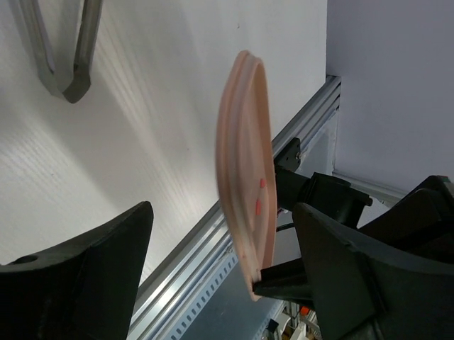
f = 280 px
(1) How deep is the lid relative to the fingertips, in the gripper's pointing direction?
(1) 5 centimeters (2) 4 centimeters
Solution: (2) 4 centimeters
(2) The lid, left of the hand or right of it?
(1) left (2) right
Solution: (2) right
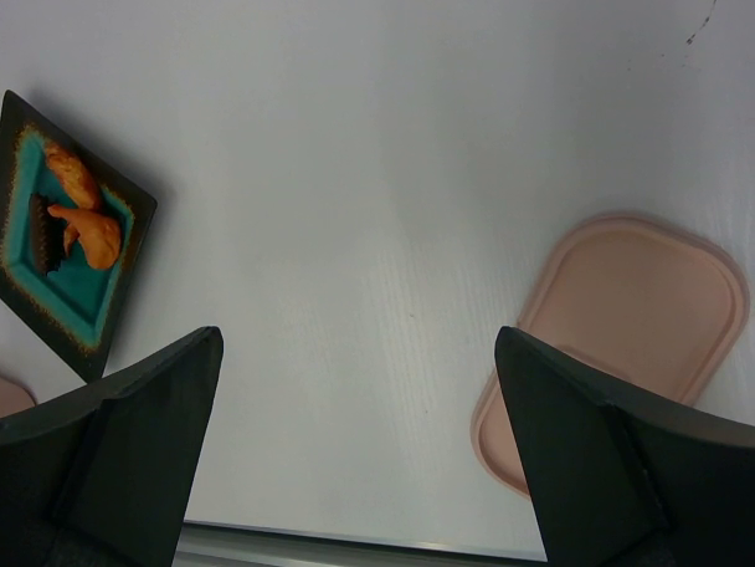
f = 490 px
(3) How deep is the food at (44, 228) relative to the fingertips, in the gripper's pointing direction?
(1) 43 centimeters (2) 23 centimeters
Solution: (2) 23 centimeters
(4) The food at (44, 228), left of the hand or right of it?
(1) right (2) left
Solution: (2) left
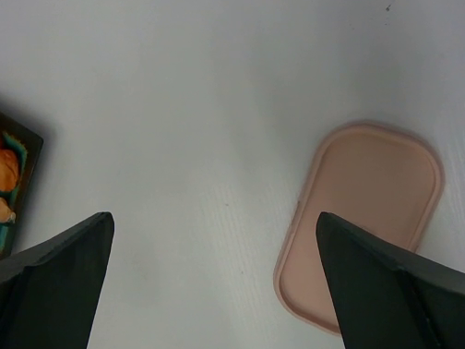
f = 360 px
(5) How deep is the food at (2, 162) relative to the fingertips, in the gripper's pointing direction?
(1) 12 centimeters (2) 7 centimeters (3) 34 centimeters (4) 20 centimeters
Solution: (4) 20 centimeters
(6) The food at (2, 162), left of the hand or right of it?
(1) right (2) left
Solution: (2) left
